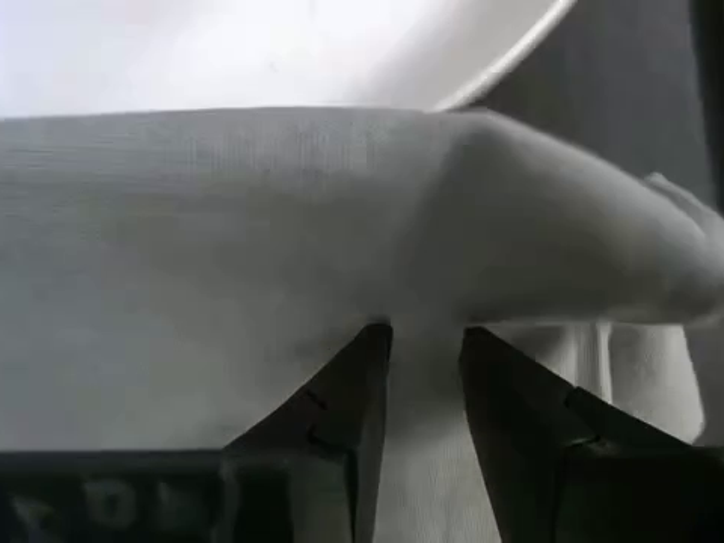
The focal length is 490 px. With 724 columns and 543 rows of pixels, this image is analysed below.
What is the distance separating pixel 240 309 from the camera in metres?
0.114

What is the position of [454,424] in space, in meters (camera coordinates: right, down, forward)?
(0.022, 0.036, 0.116)

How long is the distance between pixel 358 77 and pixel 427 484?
0.098m

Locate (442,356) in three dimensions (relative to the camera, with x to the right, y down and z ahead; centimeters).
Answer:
(1.9, 2.0, 11.5)

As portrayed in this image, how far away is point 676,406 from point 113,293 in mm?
139

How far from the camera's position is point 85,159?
0.098 metres

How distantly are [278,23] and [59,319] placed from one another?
84mm

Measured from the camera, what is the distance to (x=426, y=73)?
0.353 feet

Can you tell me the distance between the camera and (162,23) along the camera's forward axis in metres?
0.117

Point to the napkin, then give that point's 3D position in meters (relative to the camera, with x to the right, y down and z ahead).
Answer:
(424, 323), at (0.015, 0.012, 0.114)

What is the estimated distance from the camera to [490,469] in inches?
3.44

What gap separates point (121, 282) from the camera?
11.0 centimetres

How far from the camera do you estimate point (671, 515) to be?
4.1 cm

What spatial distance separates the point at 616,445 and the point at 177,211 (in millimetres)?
89

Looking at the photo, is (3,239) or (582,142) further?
(582,142)

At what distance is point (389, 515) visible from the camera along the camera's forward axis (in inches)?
4.50
